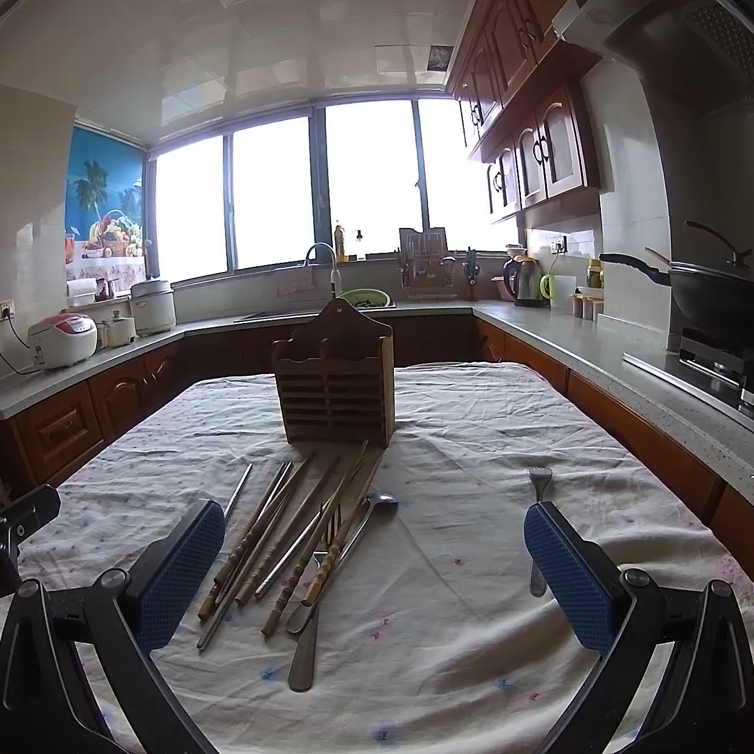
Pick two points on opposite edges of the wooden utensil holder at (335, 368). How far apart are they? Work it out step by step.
Real size ≈ 19.0 cm
Edges: (333, 300), (333, 441)
Apparent size = 441 − 300 = 141 px
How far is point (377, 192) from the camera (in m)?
2.054
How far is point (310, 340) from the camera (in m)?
0.491
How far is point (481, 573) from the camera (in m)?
0.237
